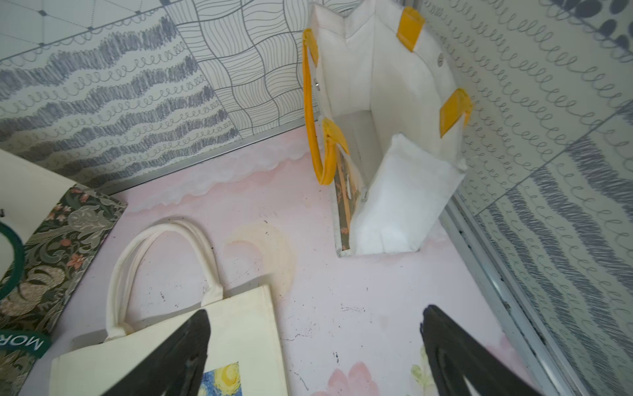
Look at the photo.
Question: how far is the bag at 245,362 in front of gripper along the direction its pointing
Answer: 132 millimeters or so.

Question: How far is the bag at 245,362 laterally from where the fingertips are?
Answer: Best guess: 106 millimeters to the left.

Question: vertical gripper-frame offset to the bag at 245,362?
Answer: I'd say 279 millimeters down.

